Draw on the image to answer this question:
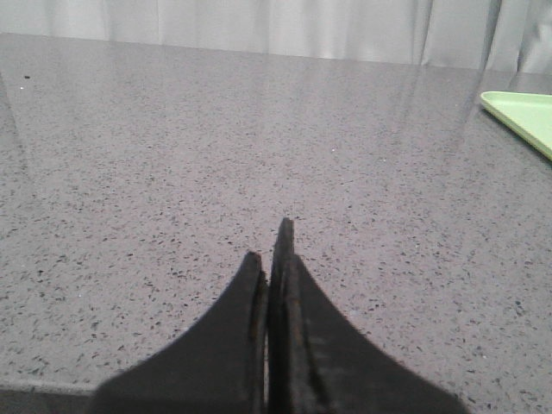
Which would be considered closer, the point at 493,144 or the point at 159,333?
the point at 159,333

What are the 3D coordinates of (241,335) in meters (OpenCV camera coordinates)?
(-0.006, 0.026, 0.075)

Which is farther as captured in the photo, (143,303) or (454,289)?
(454,289)

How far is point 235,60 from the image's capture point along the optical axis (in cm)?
66.7

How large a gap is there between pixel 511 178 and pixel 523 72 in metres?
0.48

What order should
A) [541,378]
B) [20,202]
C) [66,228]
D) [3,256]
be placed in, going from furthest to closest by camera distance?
[20,202], [66,228], [3,256], [541,378]

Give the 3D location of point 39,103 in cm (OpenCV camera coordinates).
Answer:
(-23.9, -8.5, 43.0)

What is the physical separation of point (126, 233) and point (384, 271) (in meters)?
0.15

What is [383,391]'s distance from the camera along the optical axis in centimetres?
6.1

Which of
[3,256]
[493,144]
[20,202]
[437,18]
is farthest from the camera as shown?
[437,18]

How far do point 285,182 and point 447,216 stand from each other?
0.375 ft

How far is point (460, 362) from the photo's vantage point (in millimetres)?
182

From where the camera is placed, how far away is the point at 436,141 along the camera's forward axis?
0.41 metres

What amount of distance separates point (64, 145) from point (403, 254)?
10.89 inches

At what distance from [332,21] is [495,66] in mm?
289

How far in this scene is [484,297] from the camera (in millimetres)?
219

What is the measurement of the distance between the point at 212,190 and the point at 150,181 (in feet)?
0.15

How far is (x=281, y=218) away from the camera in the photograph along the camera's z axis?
271 mm

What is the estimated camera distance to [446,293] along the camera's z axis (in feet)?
0.72

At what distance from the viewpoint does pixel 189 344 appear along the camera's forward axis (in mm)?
72

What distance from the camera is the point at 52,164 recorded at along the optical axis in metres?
0.32

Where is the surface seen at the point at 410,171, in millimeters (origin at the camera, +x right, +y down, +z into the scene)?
(109, -14, 346)

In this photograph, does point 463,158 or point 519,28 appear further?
point 519,28
